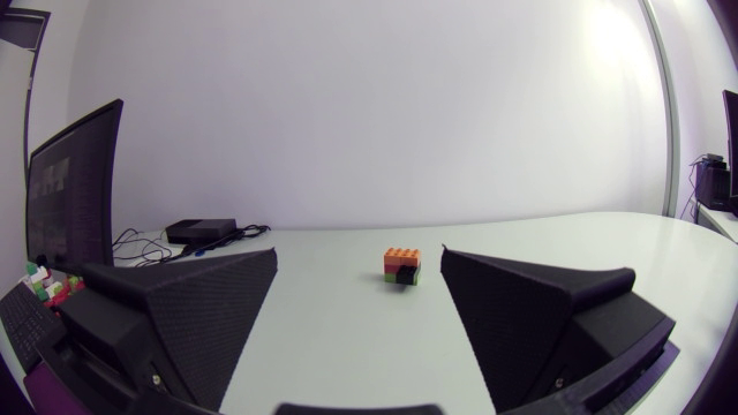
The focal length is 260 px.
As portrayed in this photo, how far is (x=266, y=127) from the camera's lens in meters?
0.786

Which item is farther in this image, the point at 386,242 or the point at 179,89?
the point at 179,89

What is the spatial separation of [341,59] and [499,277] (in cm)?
78.1

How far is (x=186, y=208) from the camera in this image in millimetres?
875

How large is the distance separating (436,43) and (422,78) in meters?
0.129

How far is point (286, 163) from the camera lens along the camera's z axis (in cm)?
80.0

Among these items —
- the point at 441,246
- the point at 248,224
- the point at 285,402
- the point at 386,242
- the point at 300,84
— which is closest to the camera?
the point at 285,402

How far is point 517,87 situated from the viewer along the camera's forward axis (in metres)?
0.670

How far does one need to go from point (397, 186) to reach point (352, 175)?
5.41 inches

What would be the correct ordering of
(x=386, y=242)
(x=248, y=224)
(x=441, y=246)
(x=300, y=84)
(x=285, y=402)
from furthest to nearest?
(x=248, y=224)
(x=300, y=84)
(x=386, y=242)
(x=441, y=246)
(x=285, y=402)

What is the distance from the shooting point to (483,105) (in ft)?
2.287

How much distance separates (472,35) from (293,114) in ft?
2.028

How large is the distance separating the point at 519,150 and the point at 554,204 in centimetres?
24.3

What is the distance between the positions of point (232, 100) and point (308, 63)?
29.0cm

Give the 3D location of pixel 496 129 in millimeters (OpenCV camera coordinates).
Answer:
(426, -176, 705)

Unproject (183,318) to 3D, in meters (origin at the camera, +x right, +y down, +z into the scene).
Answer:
(-0.040, 0.030, 0.045)

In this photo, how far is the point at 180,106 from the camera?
2.656 ft

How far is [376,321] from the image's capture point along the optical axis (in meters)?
0.355

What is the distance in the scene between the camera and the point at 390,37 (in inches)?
27.33

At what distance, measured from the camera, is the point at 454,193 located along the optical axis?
754 millimetres

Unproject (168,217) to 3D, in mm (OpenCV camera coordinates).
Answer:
(-793, 126, 897)

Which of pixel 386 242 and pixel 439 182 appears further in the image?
pixel 439 182

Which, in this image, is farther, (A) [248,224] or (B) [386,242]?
(A) [248,224]
